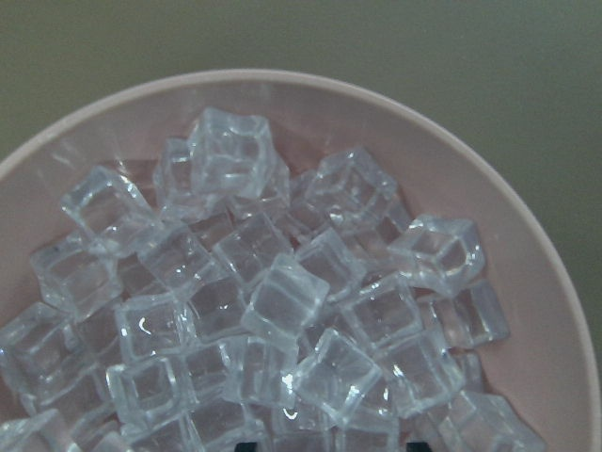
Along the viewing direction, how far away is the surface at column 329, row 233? Depth: 169 millimetres.
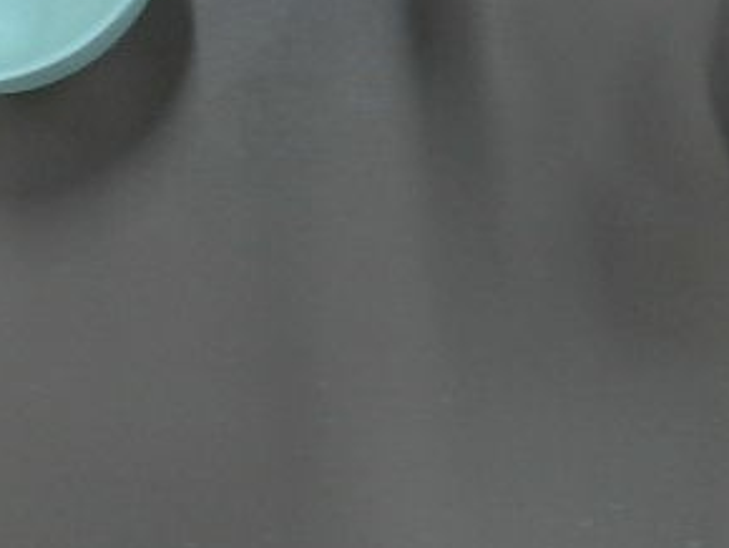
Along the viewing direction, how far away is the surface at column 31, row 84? Depth: 376 millimetres.
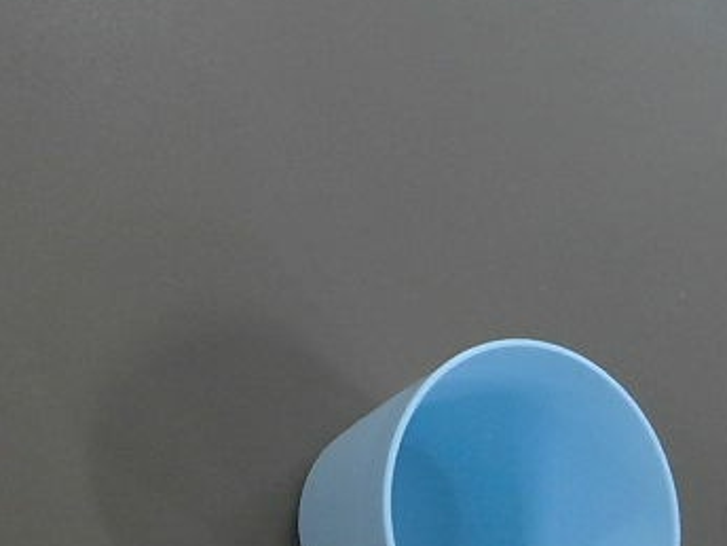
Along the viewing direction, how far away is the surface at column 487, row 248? Depth: 337 millimetres.
